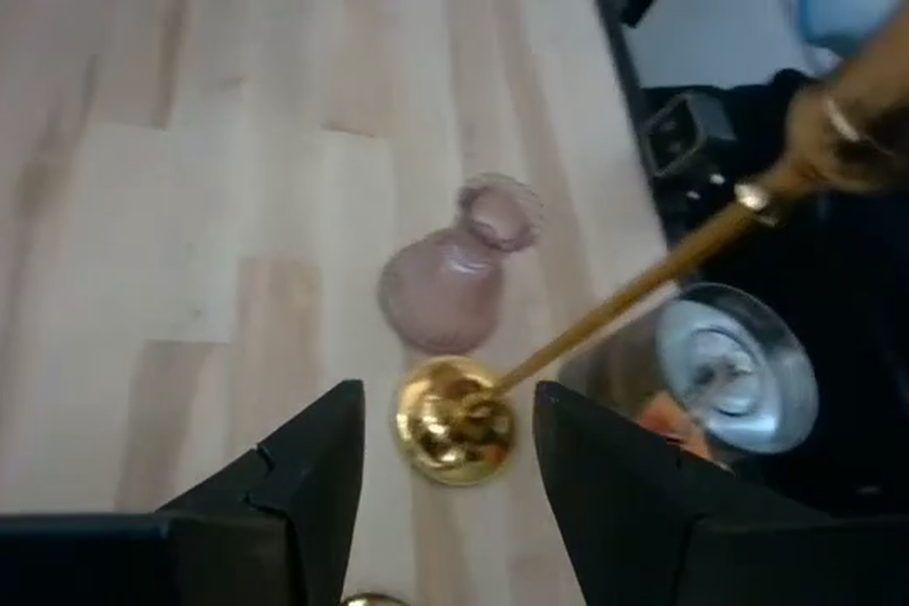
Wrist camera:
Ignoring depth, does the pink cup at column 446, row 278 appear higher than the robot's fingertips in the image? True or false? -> true
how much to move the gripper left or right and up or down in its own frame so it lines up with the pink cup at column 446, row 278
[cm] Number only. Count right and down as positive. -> (1.2, 2.5)
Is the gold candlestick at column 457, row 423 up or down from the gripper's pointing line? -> down
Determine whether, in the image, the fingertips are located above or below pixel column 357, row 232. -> below
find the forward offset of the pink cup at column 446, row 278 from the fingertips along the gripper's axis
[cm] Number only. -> 16.5
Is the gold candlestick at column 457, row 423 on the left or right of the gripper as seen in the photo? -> right
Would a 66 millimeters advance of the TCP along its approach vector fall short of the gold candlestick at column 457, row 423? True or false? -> true
